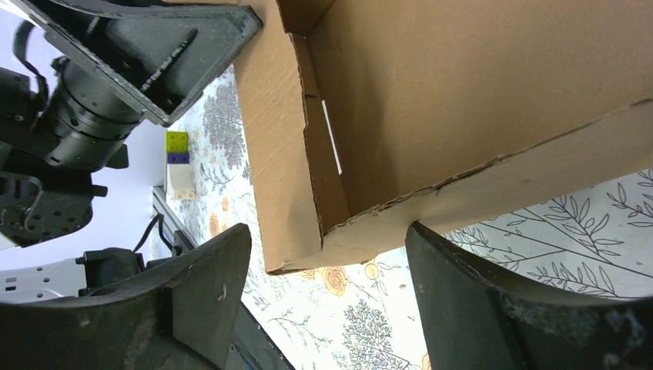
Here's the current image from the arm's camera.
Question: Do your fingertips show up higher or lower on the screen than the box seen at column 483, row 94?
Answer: The fingertips are lower in the picture.

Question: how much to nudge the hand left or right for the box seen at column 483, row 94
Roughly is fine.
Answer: 7 centimeters right.

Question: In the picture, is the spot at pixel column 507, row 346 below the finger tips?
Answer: Yes.

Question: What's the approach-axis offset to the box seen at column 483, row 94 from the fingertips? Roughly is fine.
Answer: The box seen at column 483, row 94: 5 centimeters.

